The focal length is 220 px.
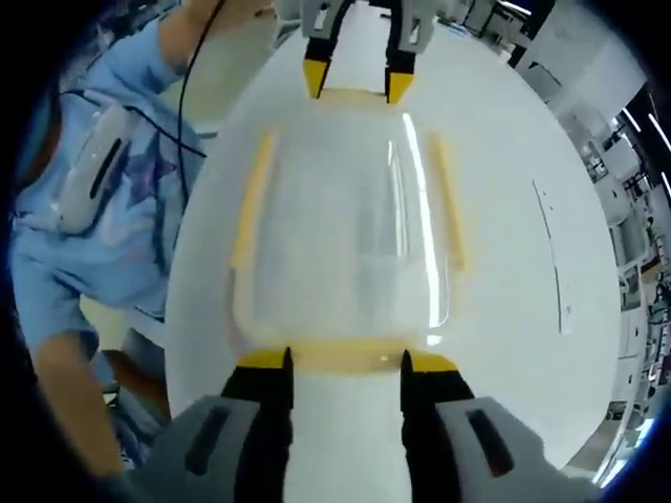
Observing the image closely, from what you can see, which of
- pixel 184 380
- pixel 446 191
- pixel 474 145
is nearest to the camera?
pixel 184 380

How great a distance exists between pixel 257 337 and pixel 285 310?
0.129ft

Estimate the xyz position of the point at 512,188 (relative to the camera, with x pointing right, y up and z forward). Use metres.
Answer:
(0.282, 0.113, 0.290)

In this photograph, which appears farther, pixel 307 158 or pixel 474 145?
pixel 474 145

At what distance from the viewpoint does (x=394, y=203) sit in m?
0.24

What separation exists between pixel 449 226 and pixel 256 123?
0.30 m

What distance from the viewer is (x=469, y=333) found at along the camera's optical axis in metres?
0.21

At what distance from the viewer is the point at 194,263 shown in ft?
0.66

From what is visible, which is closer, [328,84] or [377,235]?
[377,235]

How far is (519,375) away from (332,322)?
273 millimetres

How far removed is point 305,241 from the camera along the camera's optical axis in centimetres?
20.4

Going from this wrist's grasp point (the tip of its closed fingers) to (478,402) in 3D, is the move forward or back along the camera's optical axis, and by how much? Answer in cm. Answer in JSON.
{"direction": "back", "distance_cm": 7.4}

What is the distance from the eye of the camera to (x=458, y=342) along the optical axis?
0.21 m

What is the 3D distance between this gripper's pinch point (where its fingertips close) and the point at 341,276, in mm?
79

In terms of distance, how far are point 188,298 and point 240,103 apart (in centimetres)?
31.9

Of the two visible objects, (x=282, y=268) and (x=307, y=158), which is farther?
(x=307, y=158)

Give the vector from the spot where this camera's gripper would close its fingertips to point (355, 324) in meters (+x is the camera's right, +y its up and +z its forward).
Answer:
(-0.004, -0.005, 0.055)

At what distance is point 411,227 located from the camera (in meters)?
0.23

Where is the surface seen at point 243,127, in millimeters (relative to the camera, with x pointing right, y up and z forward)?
(-154, 188, 261)

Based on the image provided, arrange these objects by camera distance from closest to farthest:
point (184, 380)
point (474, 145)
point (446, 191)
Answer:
point (184, 380) < point (446, 191) < point (474, 145)

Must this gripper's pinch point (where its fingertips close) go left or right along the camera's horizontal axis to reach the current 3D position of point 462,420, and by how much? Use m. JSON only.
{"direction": "right", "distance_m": 0.024}

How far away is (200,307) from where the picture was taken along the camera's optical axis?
0.616 feet

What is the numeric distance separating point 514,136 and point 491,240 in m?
0.34

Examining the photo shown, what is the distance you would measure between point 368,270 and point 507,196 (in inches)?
10.88

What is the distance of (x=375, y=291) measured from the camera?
19.5cm

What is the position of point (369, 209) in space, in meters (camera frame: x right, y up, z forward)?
(0.022, 0.046, 0.224)

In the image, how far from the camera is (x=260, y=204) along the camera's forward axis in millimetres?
213
